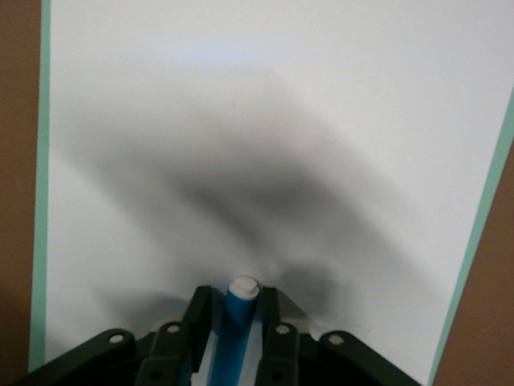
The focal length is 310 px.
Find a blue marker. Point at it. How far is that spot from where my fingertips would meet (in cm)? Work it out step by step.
Where the fingertips would meet: pixel (238, 307), depth ≈ 16.4 cm
Blue marker: pixel (243, 289), depth ≈ 14.9 cm
Ahead = object depth - fingertip depth = 14.9 - 16.4 = -1.5 cm
Right of the fingertips ≈ 0.4 cm
Down from the fingertips ≈ -1.4 cm
Straight-line distance = √(ahead² + right² + down²) = √((-1.5)² + 0.4² + (-1.4)²) = 2.1 cm
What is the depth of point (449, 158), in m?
0.147
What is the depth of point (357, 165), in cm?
14.8
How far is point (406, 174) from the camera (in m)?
0.148
